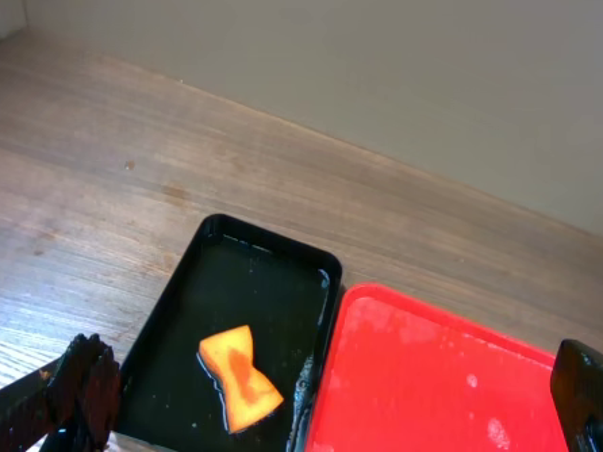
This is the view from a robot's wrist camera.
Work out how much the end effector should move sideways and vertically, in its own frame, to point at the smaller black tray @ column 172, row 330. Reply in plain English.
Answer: The alignment correction needed for the smaller black tray @ column 172, row 330 in gripper coordinates is 7.0 inches to the left and 10.1 inches down.
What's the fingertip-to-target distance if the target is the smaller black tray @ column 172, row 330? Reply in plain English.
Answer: The smaller black tray is located 17.0 inches from the end effector's fingertips.
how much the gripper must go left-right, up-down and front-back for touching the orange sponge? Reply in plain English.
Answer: The TCP reaches the orange sponge after a tool-frame translation of 3.7 inches to the left, 10.7 inches down and 9.6 inches forward.
